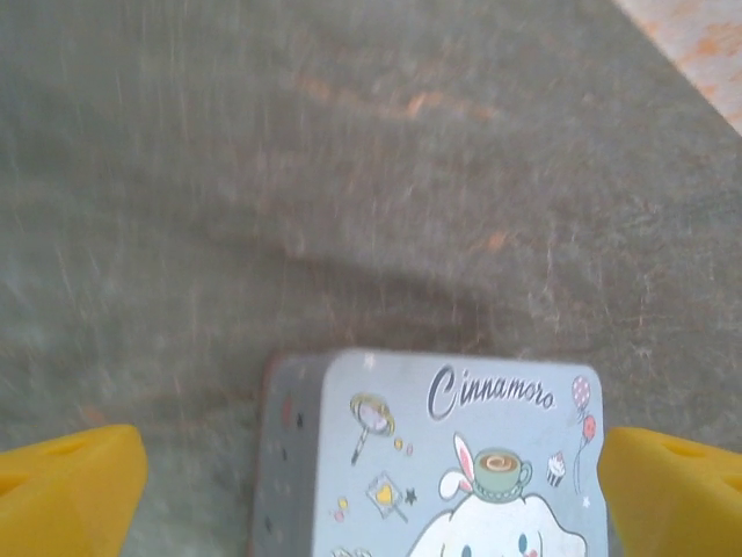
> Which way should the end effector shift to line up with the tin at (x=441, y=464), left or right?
That's right.
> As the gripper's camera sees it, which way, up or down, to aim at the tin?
Down, in the image.
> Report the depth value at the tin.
It's 189 millimeters away.
